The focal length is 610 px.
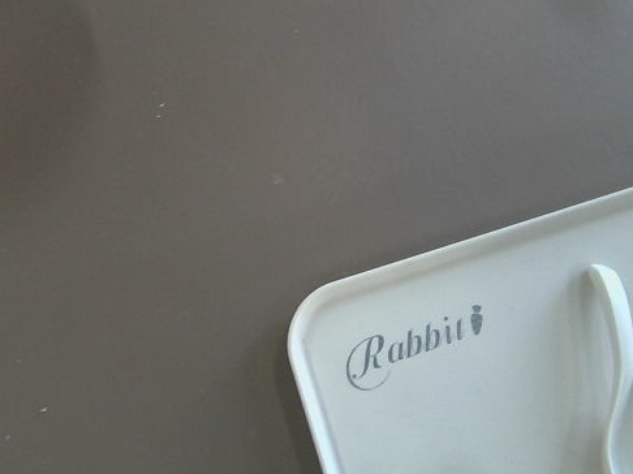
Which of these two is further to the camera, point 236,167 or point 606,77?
point 606,77

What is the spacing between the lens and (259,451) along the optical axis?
1.086 feet

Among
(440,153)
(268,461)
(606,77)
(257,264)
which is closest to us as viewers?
(268,461)

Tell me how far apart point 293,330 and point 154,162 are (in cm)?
13.0

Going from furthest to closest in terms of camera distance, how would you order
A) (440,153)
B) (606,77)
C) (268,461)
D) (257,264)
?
(606,77) → (440,153) → (257,264) → (268,461)

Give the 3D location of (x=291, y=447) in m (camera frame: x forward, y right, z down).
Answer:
(0.333, -0.014, 0.115)

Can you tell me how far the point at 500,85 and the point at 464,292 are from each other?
139 mm

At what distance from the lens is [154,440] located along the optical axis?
1.069ft

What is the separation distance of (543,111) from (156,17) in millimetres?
255

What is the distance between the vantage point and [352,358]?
1.134ft

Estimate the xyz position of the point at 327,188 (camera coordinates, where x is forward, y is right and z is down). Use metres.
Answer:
(0.368, 0.007, -0.030)

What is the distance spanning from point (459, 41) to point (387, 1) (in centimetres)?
5.4

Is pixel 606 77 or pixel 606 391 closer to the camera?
pixel 606 391

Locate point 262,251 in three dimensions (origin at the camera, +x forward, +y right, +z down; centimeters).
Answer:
(35.5, -3.2, 0.9)

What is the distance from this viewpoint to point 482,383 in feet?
1.154

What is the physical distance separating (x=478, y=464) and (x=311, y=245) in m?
0.154

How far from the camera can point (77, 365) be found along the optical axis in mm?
329

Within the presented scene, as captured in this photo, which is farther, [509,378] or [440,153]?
[440,153]

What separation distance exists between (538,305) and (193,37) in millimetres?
268

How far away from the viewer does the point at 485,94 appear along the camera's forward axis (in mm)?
394

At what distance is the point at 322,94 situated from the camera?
15.00 inches

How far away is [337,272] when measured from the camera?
358mm

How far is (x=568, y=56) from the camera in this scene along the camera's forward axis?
0.407 metres
